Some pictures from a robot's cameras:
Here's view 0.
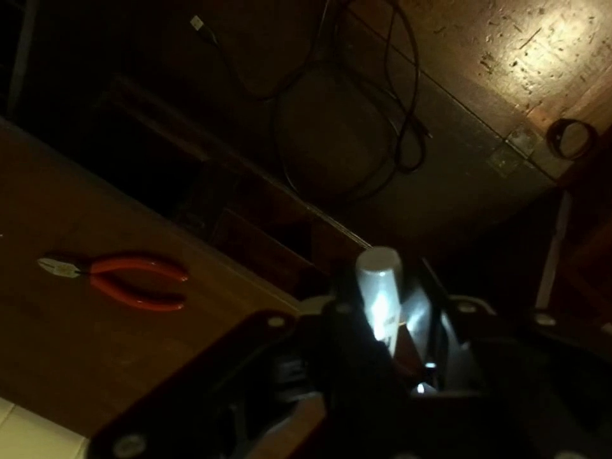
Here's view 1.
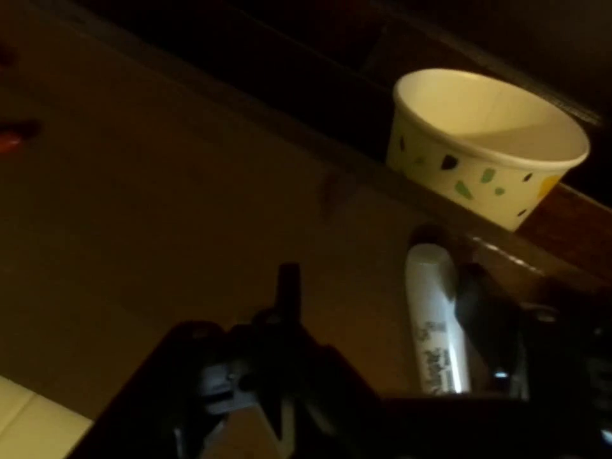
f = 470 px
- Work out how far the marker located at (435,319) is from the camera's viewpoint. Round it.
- 18 centimetres
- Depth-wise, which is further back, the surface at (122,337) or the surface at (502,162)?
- the surface at (122,337)
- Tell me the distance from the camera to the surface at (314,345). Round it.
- 11 centimetres
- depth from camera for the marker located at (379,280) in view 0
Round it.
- 14 centimetres
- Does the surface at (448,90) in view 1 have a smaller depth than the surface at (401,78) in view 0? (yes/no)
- yes
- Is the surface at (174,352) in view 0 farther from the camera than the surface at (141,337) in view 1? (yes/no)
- yes
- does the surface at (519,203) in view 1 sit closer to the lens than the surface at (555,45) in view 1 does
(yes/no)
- yes
